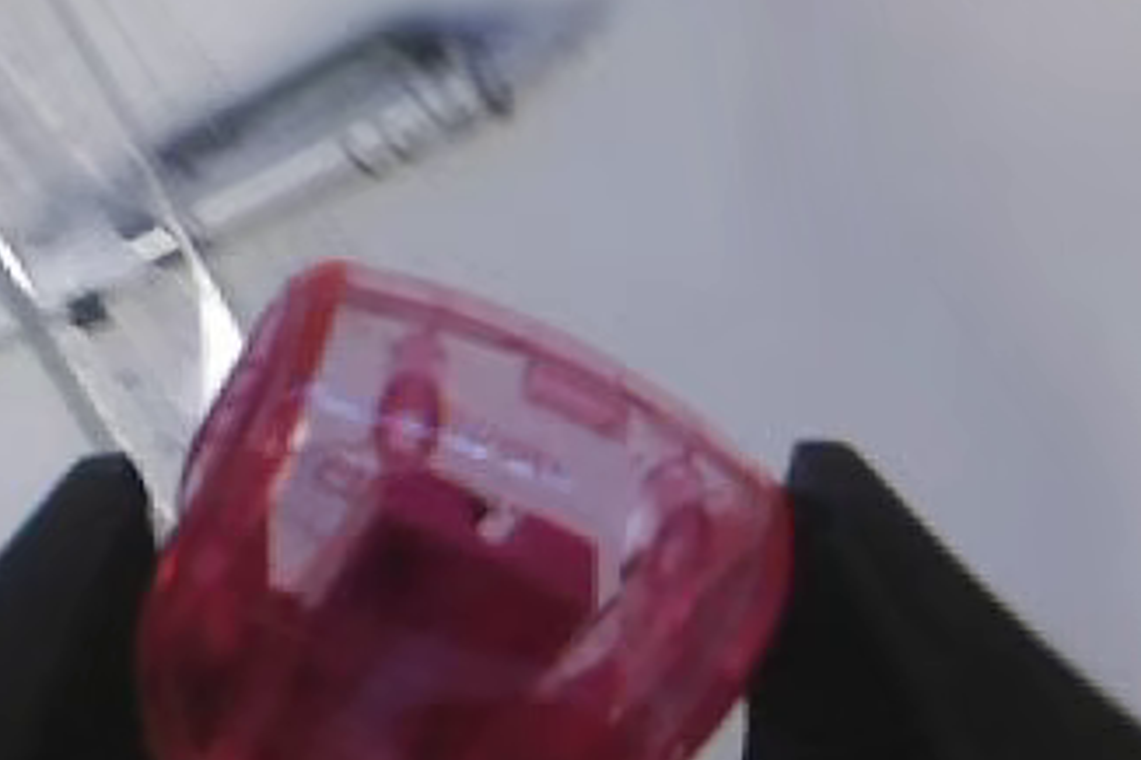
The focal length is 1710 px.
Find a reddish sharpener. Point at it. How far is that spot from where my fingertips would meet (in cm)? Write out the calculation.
Where the fingertips would meet: at (448, 493), depth ~ 12.1 cm
Reddish sharpener: at (470, 593), depth ~ 10.7 cm
Ahead = object depth - fingertip depth = 10.7 - 12.1 = -1.4 cm
Right of the fingertips ~ 0.2 cm
Down from the fingertips ~ 0.3 cm
Straight-line distance = sqrt(ahead**2 + right**2 + down**2) = sqrt((-1.4)**2 + 0.2**2 + 0.3**2) = 1.4 cm
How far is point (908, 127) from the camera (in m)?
0.203
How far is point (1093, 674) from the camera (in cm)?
23.0
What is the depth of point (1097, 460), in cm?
21.7
